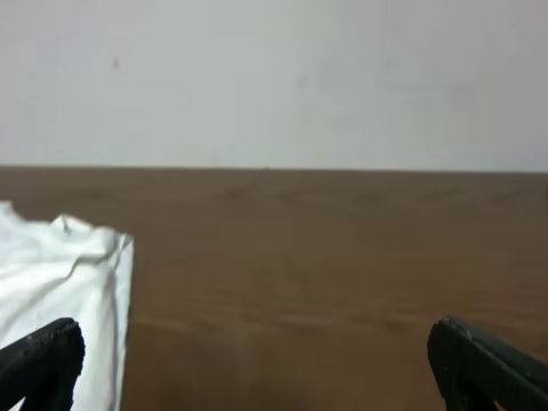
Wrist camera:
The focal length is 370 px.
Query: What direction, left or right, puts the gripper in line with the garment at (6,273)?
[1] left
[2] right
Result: [1] left
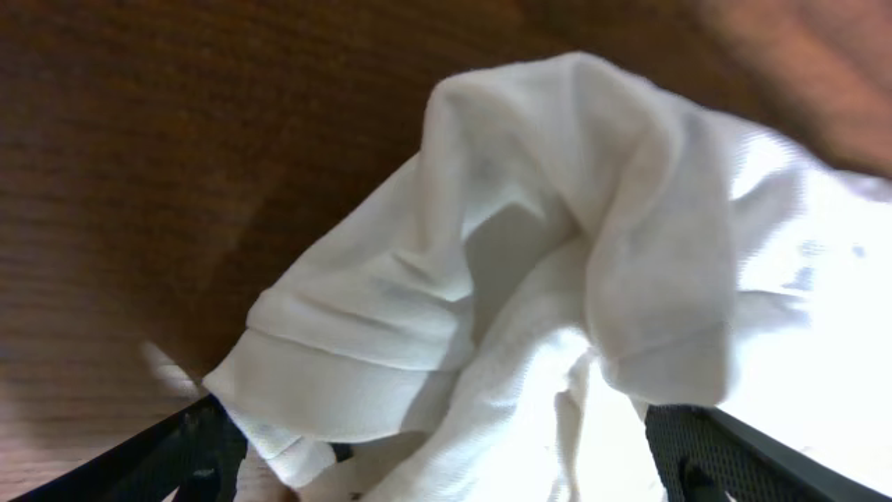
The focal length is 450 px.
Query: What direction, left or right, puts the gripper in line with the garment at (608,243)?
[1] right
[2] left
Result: [1] right
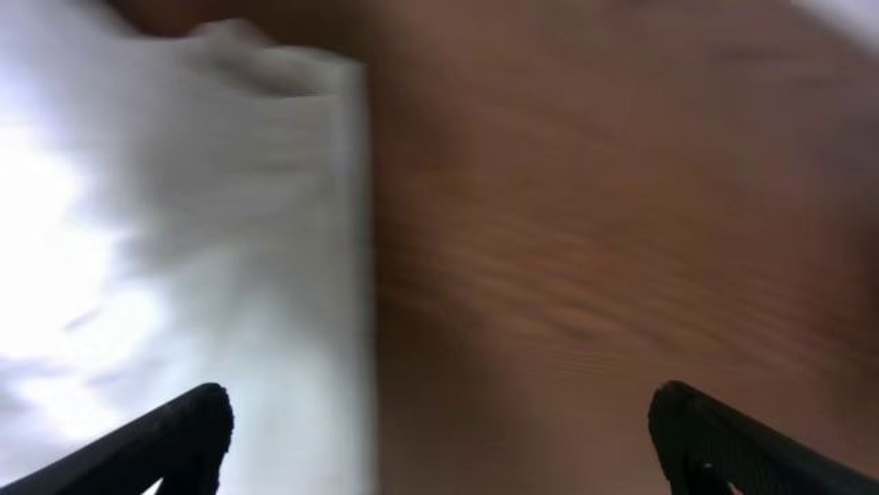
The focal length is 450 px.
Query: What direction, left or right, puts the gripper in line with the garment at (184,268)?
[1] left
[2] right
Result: [1] left
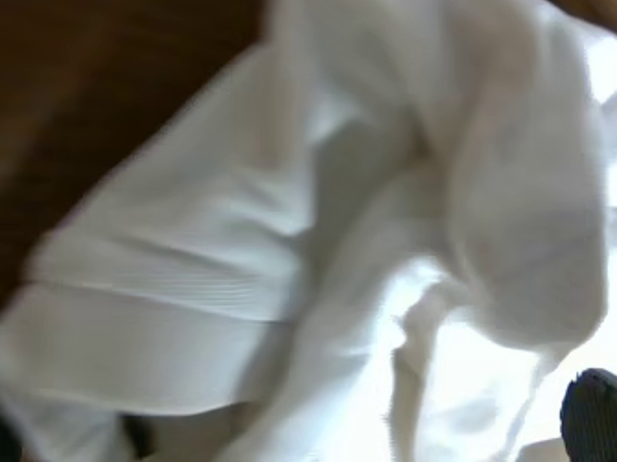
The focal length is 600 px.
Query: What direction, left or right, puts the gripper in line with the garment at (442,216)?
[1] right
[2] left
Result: [1] right
